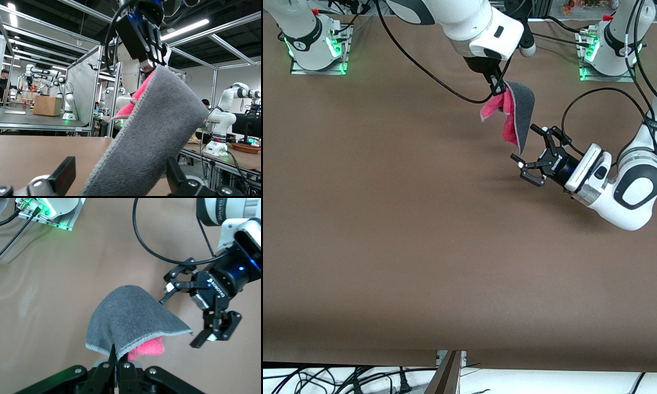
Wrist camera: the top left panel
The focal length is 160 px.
How far apart are the fingertips and the towel seen at (x=157, y=134) in centimeters? Answer in a sentence. I'd put it at 4.8 cm.
